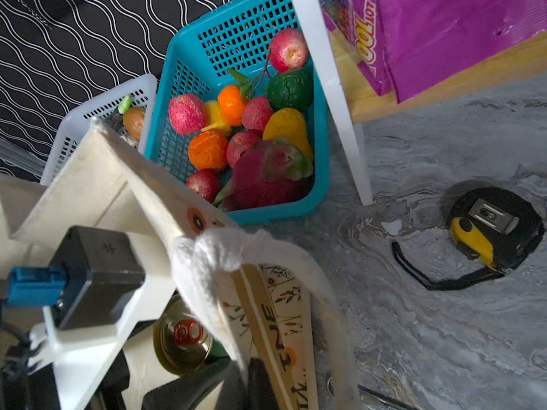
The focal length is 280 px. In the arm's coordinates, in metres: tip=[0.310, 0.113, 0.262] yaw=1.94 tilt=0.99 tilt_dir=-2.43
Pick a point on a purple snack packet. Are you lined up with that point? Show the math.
Purple snack packet: pixel (423, 24)
Going straight down, the gripper lands at: (352, 362)
Offset right in the picture ≈ 0.097 m
Offset up in the picture ≈ 0.167 m
Picture right, in the arm's axes = (cos(yaw), sin(yaw)) = (cos(1.94), sin(1.94)) = (-0.361, 0.933)
Picture up, in the arm's axes = (-sin(yaw), cos(yaw)) = (-0.933, -0.361)
Move = offset right · picture right + offset up · picture up = 0.097 · (-0.361, 0.933) + 0.167 · (-0.933, -0.361) = (-0.191, 0.030) m
Goal = tip + move = (0.310, 0.113) + (-0.191, 0.030) = (0.119, 0.143) m
Length of the move = √((-0.191)² + 0.030²) = 0.193 m
Lined up (within 0.02 m)? 0.193 ≥ 0.02, so no
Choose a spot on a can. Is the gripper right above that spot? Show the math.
Can: pixel (190, 339)
Going straight down, the gripper lands at: (352, 362)
Offset right in the picture ≈ -0.092 m
Offset up in the picture ≈ 0.017 m
Picture right, in the arm's axes = (cos(yaw), sin(yaw)) = (cos(1.94), sin(1.94)) = (-0.361, 0.933)
Picture up, in the arm's axes = (-sin(yaw), cos(yaw)) = (-0.933, -0.361)
Move = offset right · picture right + offset up · picture up = -0.092 · (-0.361, 0.933) + 0.017 · (-0.933, -0.361) = (0.017, -0.092) m
Goal = tip + move = (0.310, 0.113) + (0.017, -0.092) = (0.327, 0.021) m
Length of the move = √(0.017² + (-0.092)²) = 0.094 m
Lined up (within 0.02 m)? 0.094 ≥ 0.02, so no
